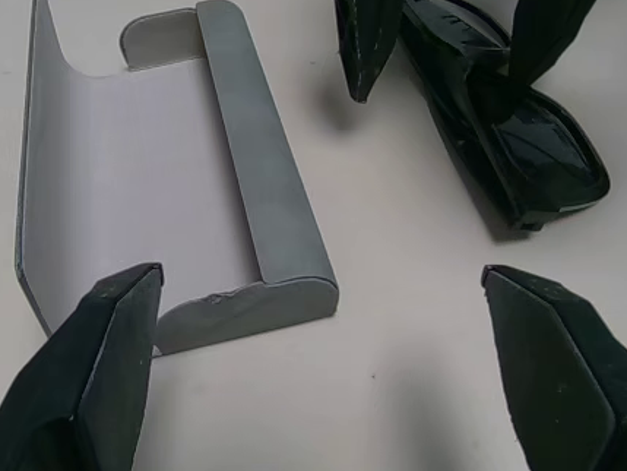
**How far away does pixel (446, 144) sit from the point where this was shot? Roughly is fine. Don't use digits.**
twenty-two centimetres

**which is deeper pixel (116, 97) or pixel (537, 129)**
pixel (116, 97)

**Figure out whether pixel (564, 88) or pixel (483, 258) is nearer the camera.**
pixel (483, 258)

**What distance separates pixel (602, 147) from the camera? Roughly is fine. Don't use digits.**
twenty-two centimetres

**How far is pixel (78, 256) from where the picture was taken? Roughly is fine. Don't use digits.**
nineteen centimetres

